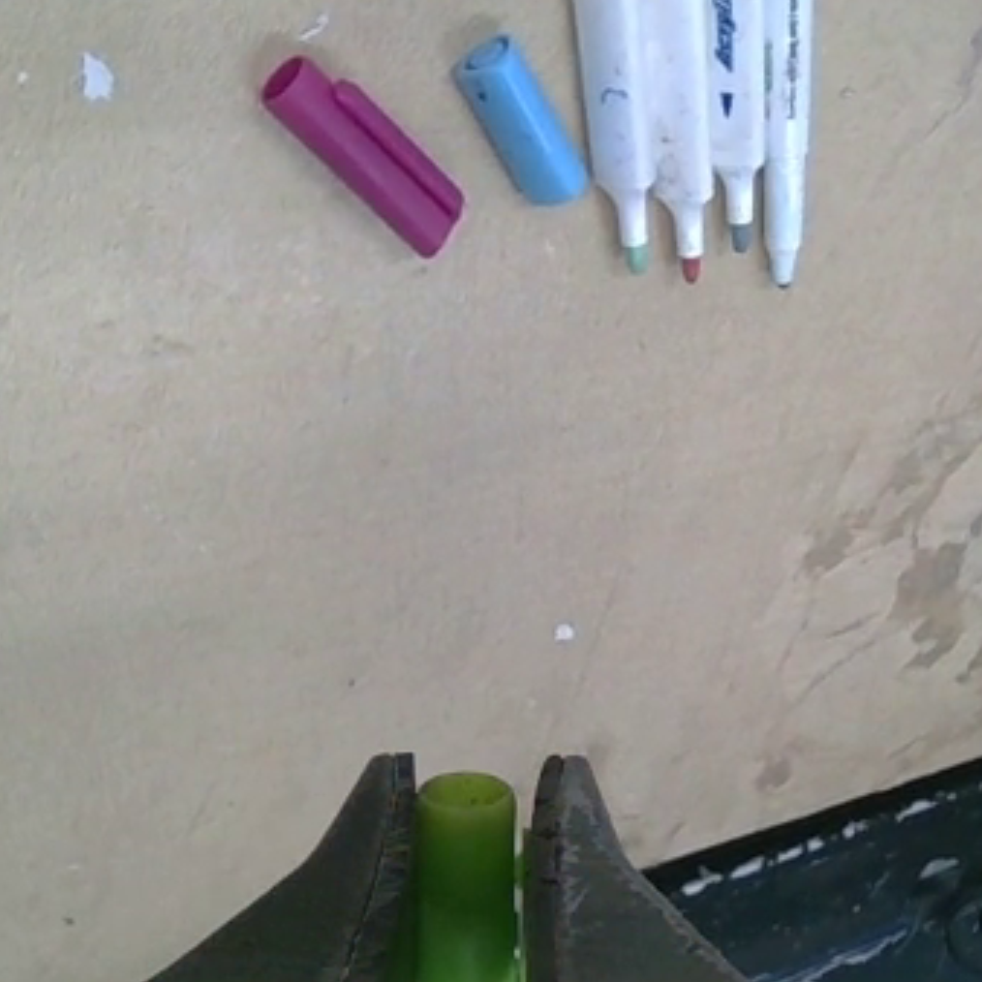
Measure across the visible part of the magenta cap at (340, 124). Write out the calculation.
True span ≈ 4.1 cm
Opposite edges: (279, 66), (451, 230)
Apparent span = sqrt((451 - 279)^2 + (230 - 66)^2) = 238 px
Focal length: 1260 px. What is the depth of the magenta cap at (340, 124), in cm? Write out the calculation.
Distance = focal length * true span / apparent span = 1260 * 4.1 / 238 = 21.7 cm
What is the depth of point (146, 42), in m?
0.20
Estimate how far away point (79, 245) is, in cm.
21.1
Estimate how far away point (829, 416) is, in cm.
31.5
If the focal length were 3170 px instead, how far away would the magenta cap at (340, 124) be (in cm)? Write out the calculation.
Distance = focal length * true span / apparent span = 3170 * 4.1 / 238 = 54.6 cm
